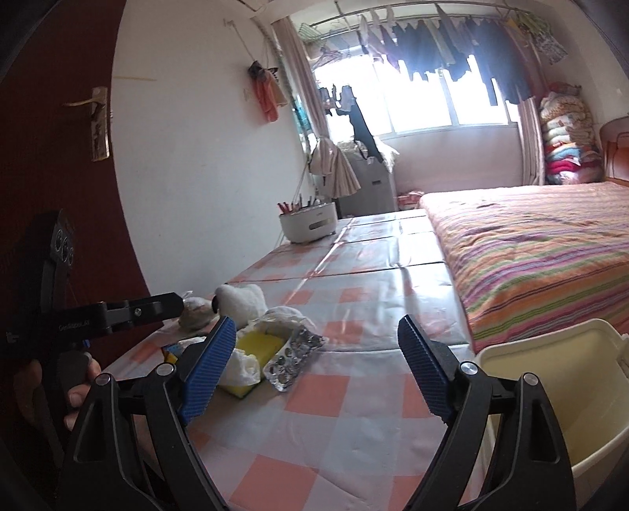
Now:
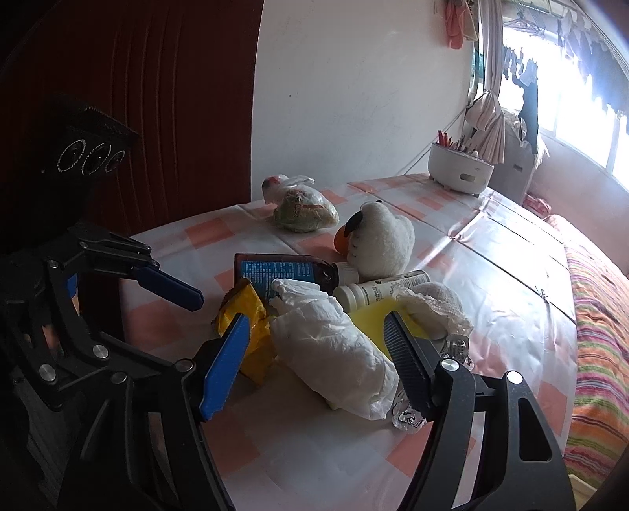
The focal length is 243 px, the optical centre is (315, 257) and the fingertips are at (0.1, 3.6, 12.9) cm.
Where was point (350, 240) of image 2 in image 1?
[218, 314]
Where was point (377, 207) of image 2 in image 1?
[221, 287]
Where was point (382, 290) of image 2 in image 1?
[246, 329]
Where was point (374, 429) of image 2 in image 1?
[269, 398]
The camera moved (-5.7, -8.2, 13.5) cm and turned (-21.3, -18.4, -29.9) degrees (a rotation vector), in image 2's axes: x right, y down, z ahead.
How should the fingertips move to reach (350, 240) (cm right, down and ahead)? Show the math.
Match in image 1: (218, 314)
Lens distortion: small
With the camera's turn undone = (218, 314) rotated by (21.3, 18.4, 29.9) degrees = (306, 192)
Shift in y = 192 - 240 = -48 px
Pixels from centre = 192 - 257 = -65 px
Depth = (focal length * move down - pixels from centre * move ahead) / shift = (243 * (-8.2) - (-65) * 13.5) / (-48) = (-1992.6 - (-877.5)) / (-48) = -1115.1 / (-48) = 23.2 cm
Right of the camera = (x - centre x) * depth / focal length = (350 - 315) * 23.2 / 243 = 3.3 cm
Down from the camera = (y - centre y) * depth / focal length = (240 - 257) * 23.2 / 243 = -1.6 cm
Offset = (right, down, depth) - fingertips = (3.3, -1.6, 23.2) - (0.1, 3.6, 12.9) = (3.2, -5.2, 10.3) cm
Between the fingers? no
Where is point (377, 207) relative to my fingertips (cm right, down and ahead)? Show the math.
Match in image 1: (221, 287)
Lens distortion: too large to triangulate
Depth by eye ≈ 21.0 cm
Right of the camera ≈ 5.5 cm
Down from the camera ≈ -4.5 cm
Offset = (right, down, depth) - fingertips = (5.5, -4.5, 21.0) - (0.1, 3.6, 12.9) = (5.4, -8.1, 8.1) cm
Between the fingers? no
